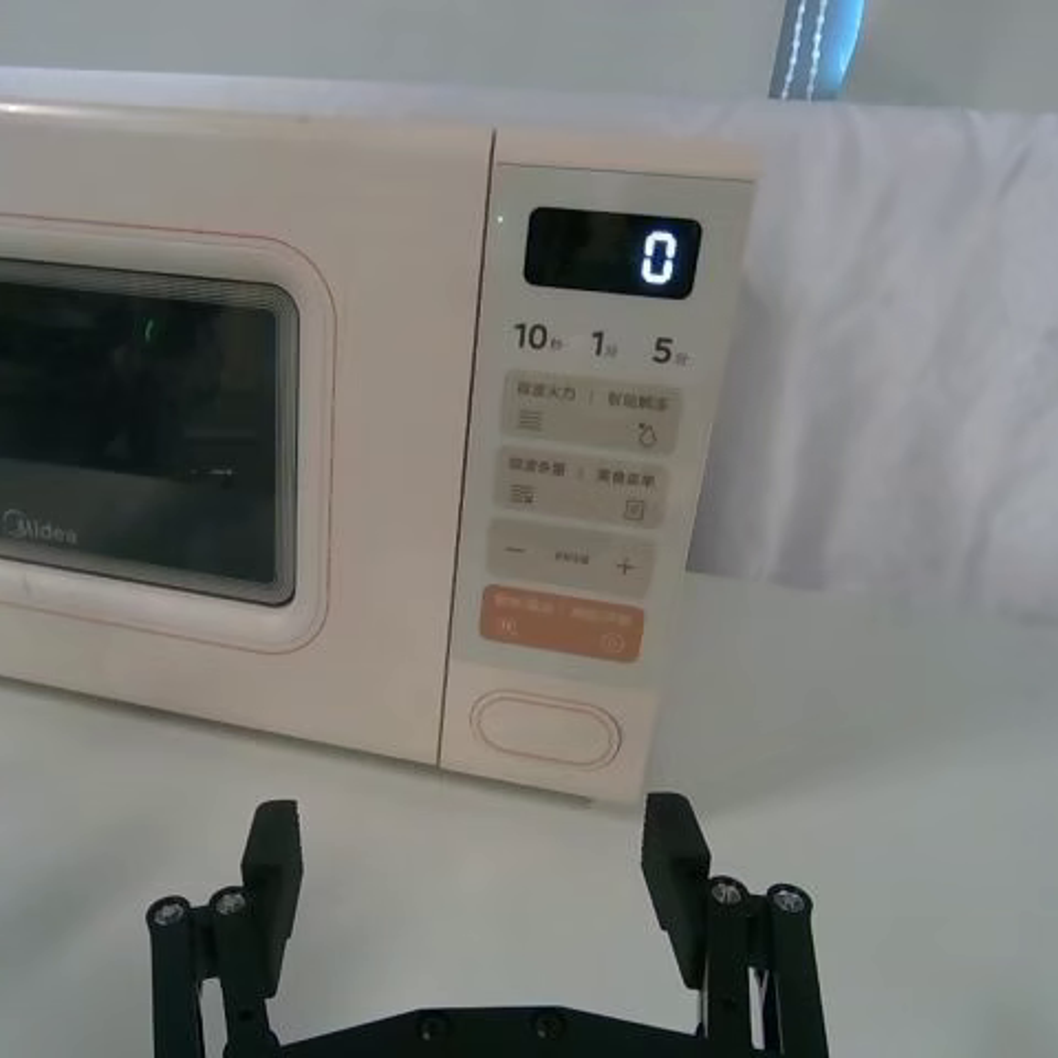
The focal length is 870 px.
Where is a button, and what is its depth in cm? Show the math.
Pixel: (541, 726)
Opposite edges: (470, 717), (620, 742)
Size in the image = sqrt((620 - 470)**2 + (742 - 717)**2) = 152 px
Real size ~ 5.8 cm
Depth = focal length * real size / size in the image = 870 * 5.8 / 152 = 33.2 cm
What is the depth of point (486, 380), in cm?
29.2
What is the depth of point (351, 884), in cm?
31.1
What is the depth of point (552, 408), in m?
0.29
